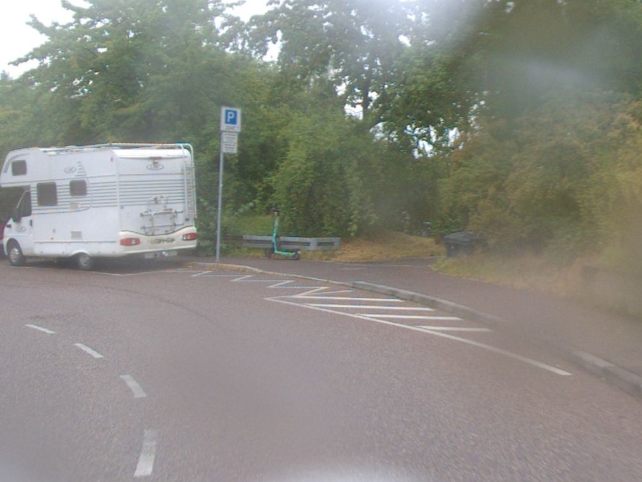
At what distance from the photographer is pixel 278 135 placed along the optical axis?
31795 millimetres

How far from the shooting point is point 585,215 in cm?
1808

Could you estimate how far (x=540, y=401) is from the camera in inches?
333

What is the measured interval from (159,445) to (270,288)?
13.3m

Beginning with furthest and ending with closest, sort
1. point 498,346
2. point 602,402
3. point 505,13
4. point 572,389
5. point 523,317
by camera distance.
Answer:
point 505,13, point 523,317, point 498,346, point 572,389, point 602,402

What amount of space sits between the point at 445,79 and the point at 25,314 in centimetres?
1103

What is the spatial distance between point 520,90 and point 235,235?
28.8 feet

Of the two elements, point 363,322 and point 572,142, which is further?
point 572,142

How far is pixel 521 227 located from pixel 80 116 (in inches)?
677

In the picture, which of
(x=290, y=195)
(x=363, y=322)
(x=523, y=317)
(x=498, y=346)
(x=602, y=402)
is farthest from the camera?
(x=290, y=195)

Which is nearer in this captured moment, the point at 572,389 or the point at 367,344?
the point at 572,389

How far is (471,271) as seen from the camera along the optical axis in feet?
67.0

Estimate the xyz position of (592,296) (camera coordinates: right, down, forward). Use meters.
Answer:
(3.99, 0.78, 15.19)

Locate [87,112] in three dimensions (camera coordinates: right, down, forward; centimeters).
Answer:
(-671, -356, 3149)

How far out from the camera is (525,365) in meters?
10.2

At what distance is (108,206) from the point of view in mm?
26013

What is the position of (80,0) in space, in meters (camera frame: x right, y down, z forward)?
(-7.43, -7.11, 33.74)

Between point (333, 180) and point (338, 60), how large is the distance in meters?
4.54

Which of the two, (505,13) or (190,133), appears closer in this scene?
(505,13)

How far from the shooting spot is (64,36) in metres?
32.5

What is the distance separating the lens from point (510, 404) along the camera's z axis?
27.2ft

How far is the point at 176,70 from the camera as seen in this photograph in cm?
3050

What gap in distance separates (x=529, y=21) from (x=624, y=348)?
1418 cm
